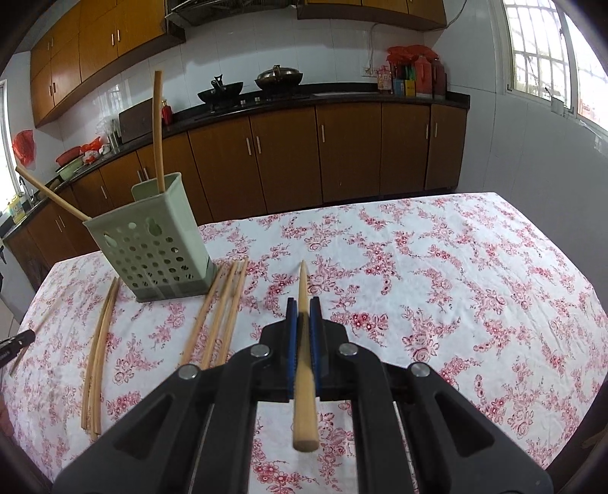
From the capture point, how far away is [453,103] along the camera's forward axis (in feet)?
3.71

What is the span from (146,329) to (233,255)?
0.16 meters

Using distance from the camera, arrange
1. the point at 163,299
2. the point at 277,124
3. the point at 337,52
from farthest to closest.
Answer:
the point at 337,52 > the point at 277,124 > the point at 163,299

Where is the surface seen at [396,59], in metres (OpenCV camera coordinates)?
(0.717, -1.449, 1.243)

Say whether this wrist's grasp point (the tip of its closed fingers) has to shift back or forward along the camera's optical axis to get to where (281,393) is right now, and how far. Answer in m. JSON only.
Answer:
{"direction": "back", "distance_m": 0.069}

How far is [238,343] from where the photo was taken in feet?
0.69

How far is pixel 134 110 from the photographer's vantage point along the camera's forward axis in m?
1.25

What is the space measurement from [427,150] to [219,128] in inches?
51.87

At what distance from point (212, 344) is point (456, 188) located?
6.457 ft

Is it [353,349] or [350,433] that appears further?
[350,433]

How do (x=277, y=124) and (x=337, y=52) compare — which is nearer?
(x=277, y=124)

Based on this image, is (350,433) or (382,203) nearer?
(350,433)

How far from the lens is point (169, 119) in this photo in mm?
1364

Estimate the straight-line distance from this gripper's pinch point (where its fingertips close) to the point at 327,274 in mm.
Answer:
150

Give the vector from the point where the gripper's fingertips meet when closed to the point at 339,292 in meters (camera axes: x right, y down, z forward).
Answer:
(0.039, 0.013, 0.124)

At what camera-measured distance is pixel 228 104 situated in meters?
1.22

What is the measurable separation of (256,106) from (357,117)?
1.879 ft

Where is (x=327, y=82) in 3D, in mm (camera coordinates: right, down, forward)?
(188, -1263, 1449)

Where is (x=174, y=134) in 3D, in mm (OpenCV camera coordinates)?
(-726, -642, 1067)

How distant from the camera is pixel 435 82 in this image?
1181mm

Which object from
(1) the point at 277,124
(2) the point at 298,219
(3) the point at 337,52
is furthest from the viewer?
(3) the point at 337,52

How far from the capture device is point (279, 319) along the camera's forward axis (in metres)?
0.23

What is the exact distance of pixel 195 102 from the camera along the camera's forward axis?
1.38 meters

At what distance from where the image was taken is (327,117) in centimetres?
115.7

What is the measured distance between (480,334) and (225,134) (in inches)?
52.84

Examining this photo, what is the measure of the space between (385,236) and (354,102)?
1139mm

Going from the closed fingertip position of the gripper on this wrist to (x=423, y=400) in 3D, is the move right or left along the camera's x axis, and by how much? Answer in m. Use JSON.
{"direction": "right", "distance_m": 0.032}
